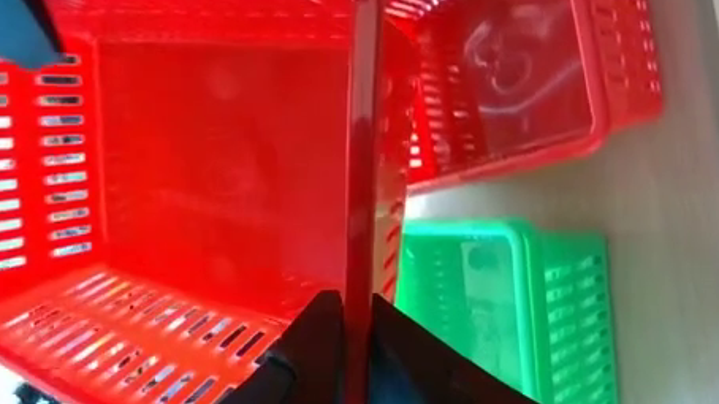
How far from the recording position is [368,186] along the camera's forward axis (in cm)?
7.8

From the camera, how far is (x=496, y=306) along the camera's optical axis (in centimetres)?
26.3

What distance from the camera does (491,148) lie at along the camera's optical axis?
260 mm

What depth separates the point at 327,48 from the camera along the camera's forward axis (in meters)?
0.138

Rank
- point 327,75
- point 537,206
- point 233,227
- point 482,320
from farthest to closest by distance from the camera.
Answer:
point 482,320 → point 537,206 → point 233,227 → point 327,75

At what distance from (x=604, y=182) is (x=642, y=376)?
0.249ft

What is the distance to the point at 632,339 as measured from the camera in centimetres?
20.6

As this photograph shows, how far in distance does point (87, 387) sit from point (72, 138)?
0.092m

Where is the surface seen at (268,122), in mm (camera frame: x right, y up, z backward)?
(-28, 24, -154)

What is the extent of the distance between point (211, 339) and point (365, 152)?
0.107 metres

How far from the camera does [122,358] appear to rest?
148 millimetres

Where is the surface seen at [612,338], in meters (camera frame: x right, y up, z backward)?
(0.099, -0.054, -0.210)

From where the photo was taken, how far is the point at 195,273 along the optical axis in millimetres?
176

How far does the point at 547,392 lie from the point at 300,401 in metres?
0.138

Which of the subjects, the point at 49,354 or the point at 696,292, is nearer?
the point at 49,354

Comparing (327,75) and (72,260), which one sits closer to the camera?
(327,75)

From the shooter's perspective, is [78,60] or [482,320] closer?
[78,60]

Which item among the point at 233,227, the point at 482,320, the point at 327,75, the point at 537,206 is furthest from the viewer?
the point at 482,320

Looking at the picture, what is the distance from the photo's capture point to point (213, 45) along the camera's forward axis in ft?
0.505

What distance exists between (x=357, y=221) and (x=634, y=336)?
172 mm

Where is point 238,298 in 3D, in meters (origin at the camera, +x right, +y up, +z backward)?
(-0.042, -0.033, -0.171)

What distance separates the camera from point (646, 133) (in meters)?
0.197

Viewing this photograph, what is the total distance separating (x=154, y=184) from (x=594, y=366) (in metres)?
0.176
